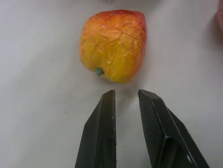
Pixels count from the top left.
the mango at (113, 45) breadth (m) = 0.049
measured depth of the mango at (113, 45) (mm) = 93
